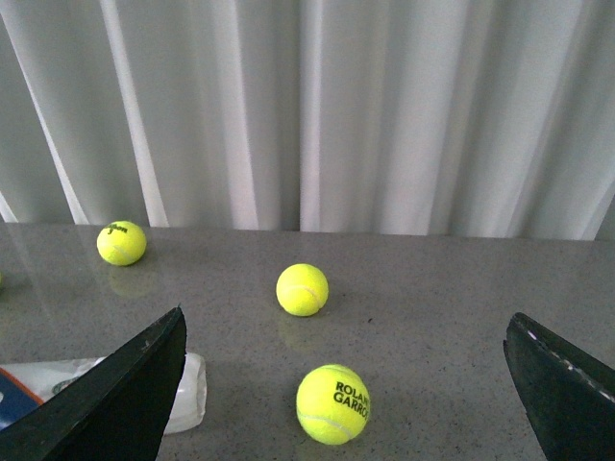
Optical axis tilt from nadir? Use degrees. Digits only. 62
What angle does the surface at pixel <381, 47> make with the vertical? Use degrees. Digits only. 7
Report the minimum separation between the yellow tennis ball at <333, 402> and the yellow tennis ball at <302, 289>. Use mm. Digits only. 132
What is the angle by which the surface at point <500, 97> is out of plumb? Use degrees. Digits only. 5
